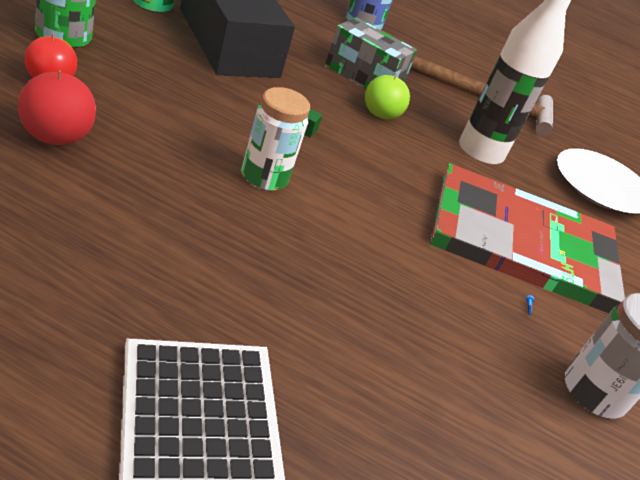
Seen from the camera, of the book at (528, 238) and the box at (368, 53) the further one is the box.
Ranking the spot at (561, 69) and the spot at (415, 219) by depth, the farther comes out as the spot at (561, 69).
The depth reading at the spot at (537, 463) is 70 centimetres.
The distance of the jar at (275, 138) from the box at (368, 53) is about 37 centimetres.
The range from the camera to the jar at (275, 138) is 85 centimetres.
